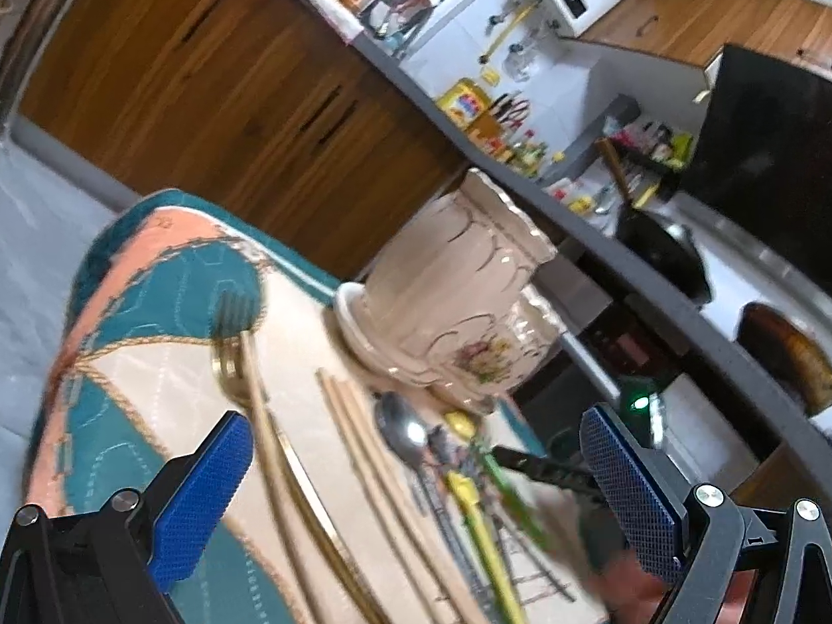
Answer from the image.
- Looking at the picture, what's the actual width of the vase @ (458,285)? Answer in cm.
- About 13.8 cm.
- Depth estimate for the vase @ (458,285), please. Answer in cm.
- About 25.1 cm.
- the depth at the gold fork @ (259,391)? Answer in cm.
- About 18.0 cm.
